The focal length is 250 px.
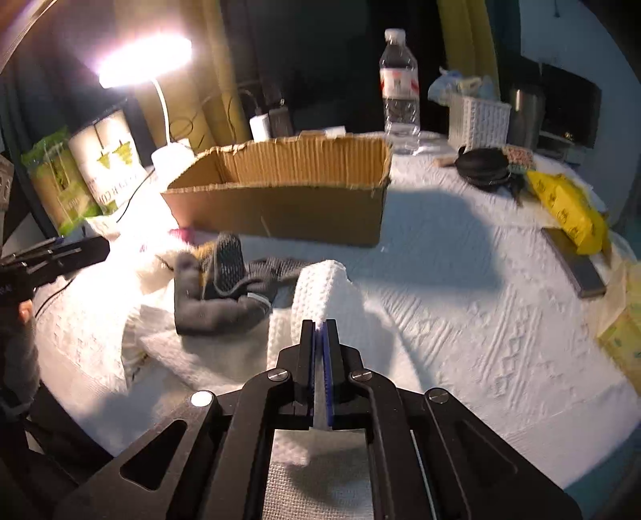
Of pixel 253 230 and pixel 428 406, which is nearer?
pixel 428 406

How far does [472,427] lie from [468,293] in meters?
0.15

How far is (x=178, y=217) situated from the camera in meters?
0.28

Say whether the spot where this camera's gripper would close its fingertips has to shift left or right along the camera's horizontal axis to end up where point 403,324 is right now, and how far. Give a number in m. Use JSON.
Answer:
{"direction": "right", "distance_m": 0.062}

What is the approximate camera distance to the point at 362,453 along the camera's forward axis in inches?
4.27

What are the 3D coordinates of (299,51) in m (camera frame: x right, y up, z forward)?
(-0.058, 0.700, 0.600)

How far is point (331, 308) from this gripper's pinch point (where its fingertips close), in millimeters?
16

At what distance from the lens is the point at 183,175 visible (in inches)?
11.30

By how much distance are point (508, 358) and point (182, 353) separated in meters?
0.23

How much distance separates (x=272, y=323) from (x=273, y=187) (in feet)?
0.36

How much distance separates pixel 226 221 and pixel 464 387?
266mm

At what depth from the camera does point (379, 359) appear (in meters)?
0.15

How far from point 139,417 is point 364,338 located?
18.7 cm

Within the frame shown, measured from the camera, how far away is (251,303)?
0.17 m

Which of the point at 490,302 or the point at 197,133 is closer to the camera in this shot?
the point at 490,302

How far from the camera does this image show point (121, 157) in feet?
1.19

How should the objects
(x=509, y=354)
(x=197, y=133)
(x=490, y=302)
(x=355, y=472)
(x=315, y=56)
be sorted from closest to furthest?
(x=355, y=472) → (x=509, y=354) → (x=490, y=302) → (x=197, y=133) → (x=315, y=56)

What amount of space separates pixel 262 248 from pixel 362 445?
7.87 inches

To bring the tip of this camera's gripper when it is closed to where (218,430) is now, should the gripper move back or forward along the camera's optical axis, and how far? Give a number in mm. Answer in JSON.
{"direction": "back", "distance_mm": 70}

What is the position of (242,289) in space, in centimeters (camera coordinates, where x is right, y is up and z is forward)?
(-5.6, -2.1, 17.7)

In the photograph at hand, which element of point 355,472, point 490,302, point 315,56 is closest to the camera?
point 355,472

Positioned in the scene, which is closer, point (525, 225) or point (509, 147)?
point (525, 225)

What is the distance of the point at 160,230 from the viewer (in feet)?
1.02

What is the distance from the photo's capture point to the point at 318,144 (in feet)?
0.94

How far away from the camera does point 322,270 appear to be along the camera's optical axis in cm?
15.5

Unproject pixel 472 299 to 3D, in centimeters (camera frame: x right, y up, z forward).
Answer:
(12.5, -3.1, 17.0)

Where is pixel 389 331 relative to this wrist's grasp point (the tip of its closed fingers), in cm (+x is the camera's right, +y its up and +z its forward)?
(4.9, -1.3, 3.4)
